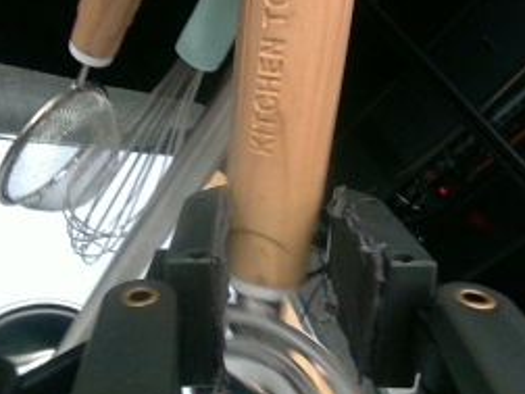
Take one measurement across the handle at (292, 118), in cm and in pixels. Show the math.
Physical size ~ 2.1 cm
Edge pixels: (234, 110), (333, 125)
Apparent size = sqrt((333 - 234)**2 + (125 - 110)**2) = 100 px
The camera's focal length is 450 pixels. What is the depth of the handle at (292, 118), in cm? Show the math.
Distance = focal length * physical size / apparent size = 450 * 2.1 / 100 = 9.4 cm
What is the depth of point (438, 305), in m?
0.069
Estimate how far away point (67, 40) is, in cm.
131.9
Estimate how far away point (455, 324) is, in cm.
6.4
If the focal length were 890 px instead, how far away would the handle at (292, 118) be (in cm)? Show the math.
Distance = focal length * physical size / apparent size = 890 * 2.1 / 100 = 18.7 cm
